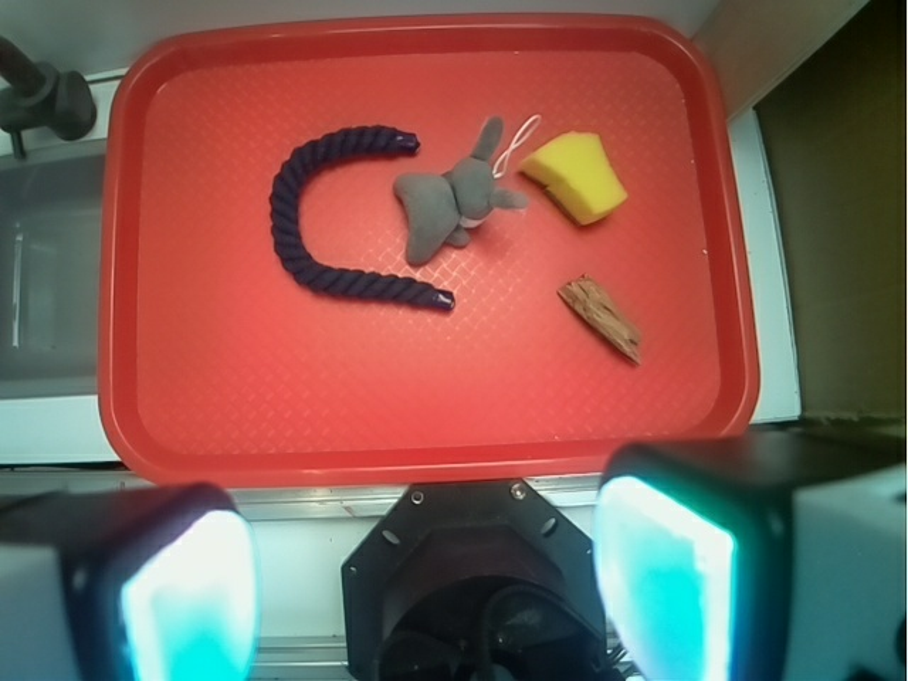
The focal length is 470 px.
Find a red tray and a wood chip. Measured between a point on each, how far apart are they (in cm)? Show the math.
Red tray: pixel (283, 412), depth ≈ 28.6 cm
Wood chip: pixel (602, 317), depth ≈ 27.5 cm
Difference across the image ≈ 20.0 cm
Depth difference = 28.6 - 27.5 = 1.1 cm
Straight-line distance = √(difference across the image² + depth difference²) = √(20.0² + 1.1²) = 20.0 cm
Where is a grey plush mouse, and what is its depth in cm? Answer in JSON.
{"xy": [446, 205], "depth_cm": 26.4}
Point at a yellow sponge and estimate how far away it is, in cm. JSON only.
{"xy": [576, 176], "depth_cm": 27.1}
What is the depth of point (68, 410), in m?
0.294
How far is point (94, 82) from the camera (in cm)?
31.0
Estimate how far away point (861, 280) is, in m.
0.251
